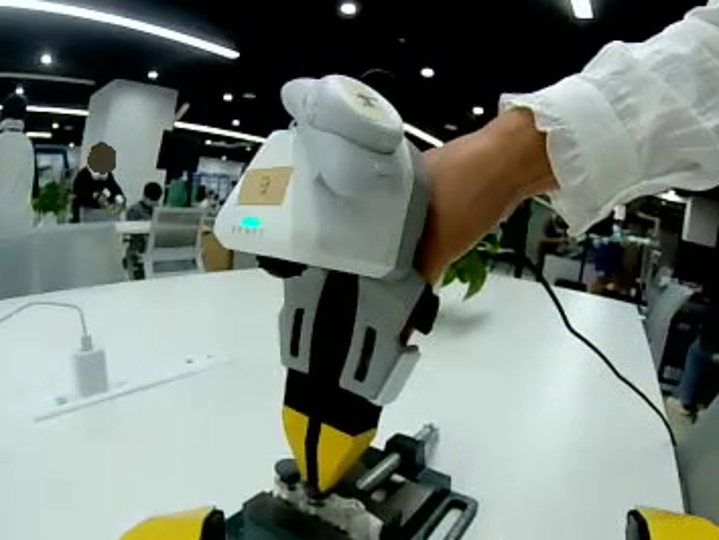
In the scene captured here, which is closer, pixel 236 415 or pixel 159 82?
pixel 236 415

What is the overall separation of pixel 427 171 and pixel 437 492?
0.761 feet

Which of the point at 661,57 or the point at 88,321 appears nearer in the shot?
the point at 661,57

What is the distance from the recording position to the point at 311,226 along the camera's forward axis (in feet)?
0.487

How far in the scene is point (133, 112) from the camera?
17.117ft

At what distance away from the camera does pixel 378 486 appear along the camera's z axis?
0.278 metres

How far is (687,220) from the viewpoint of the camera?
15.666ft

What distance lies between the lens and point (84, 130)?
4.930 metres

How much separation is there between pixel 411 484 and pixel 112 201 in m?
4.412

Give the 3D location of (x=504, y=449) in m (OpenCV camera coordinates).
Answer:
(0.151, 0.187, 0.402)

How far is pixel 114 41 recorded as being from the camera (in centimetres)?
407.9

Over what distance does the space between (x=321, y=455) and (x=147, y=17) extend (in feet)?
15.694

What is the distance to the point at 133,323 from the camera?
701 millimetres

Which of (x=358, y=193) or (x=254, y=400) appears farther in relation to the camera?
(x=254, y=400)

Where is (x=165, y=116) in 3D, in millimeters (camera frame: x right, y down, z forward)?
(-2844, -2293, 5540)

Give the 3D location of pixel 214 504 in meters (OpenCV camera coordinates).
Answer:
(-0.117, 0.172, 0.278)

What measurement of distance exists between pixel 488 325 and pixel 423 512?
753 mm

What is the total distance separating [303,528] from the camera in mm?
212

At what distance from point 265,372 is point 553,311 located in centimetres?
103.3

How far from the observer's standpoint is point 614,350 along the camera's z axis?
82.7 cm

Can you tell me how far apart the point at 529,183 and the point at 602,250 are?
487.0cm

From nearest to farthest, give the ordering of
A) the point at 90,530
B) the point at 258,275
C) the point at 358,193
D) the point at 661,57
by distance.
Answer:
the point at 358,193
the point at 661,57
the point at 90,530
the point at 258,275

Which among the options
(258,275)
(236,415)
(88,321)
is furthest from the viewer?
(258,275)
